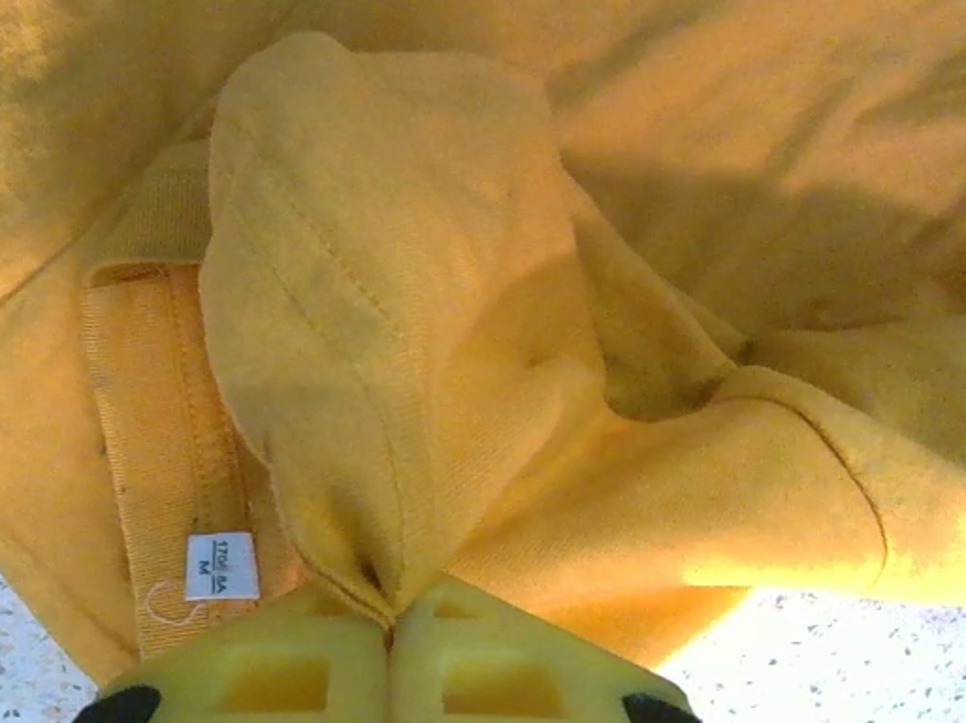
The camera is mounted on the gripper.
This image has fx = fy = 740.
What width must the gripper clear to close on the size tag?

To fit around the size tag, the fingers should spread 1.6 centimeters.

